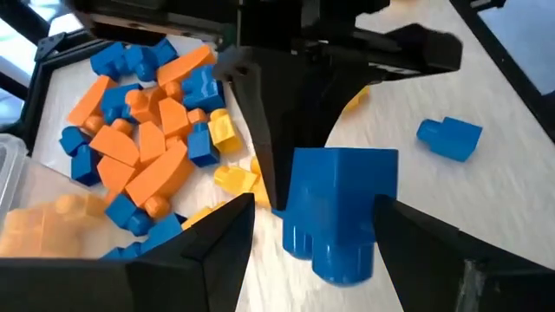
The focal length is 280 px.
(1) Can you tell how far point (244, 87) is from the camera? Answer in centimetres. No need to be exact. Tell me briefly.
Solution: Along the camera's viewing axis, point (244, 87) is 14 centimeters out.
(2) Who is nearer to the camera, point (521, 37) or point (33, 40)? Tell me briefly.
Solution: Looking at point (521, 37) and point (33, 40), what sits nearer the lens is point (521, 37).
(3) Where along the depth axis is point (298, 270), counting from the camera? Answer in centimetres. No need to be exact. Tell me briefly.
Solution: Measured from the camera, point (298, 270) is 31 centimeters away.
